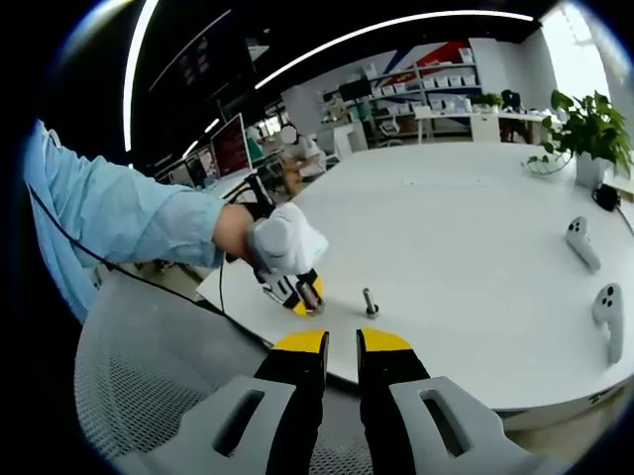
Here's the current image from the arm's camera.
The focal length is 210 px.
Input: How far is the spot at (256, 319) from me, looking through this camera?
Output: 371 millimeters
Input: What's the depth to the stud at (369, 302)?
Output: 288 millimeters
Input: Is the spot at (275, 227) nearer to the camera than the worktop at (466, 247), or the other way round?
Output: the spot at (275, 227)
Input: Compare the spot at (443, 129) with the spot at (448, 226): which one is closer to the camera?
Output: the spot at (448, 226)
Input: Looking at this photo, what's the depth of the spot at (390, 311)?
Output: 297 millimeters
